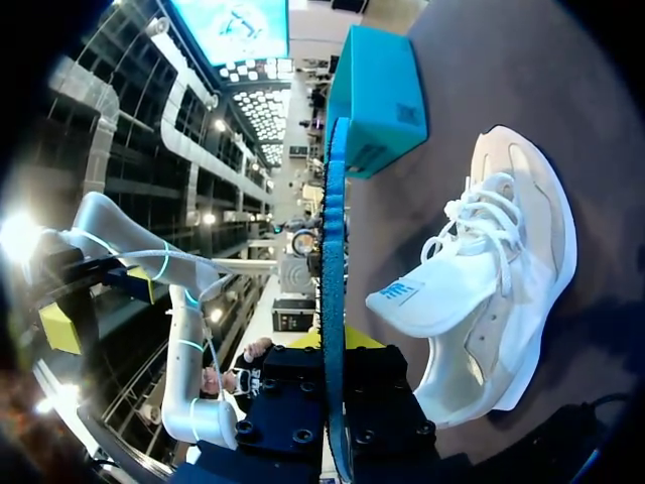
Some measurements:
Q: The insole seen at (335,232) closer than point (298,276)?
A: yes
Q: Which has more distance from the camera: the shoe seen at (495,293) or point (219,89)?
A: point (219,89)
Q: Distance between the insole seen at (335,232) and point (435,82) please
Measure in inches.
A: about 15.5 inches
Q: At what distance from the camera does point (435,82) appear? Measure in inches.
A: about 10.2 inches
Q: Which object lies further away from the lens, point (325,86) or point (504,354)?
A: point (325,86)
